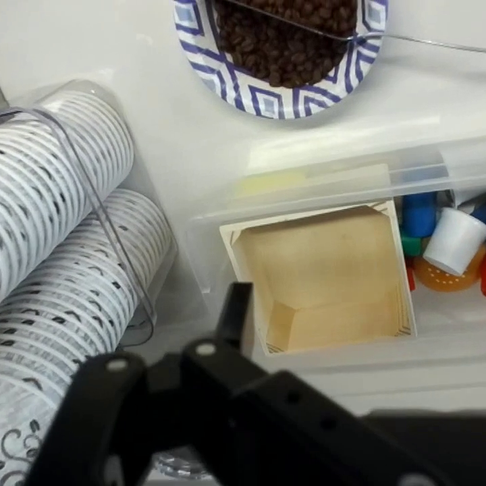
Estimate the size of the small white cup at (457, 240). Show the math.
Actual span ~ 5.2 cm
Edge pixels: (443, 270), (471, 215)
Apparent span = sqrt((471 - 443)**2 + (270 - 215)**2) = 62 px
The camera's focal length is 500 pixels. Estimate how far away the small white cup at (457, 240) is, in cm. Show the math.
Depth = focal length * actual span / apparent span = 500 * 5.2 / 62 = 41.9 cm
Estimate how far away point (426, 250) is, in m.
0.44
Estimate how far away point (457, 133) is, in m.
0.41
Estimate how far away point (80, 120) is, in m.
0.38
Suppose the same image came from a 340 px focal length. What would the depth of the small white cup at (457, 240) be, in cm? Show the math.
Depth = focal length * actual span / apparent span = 340 * 5.2 / 62 = 28.5 cm
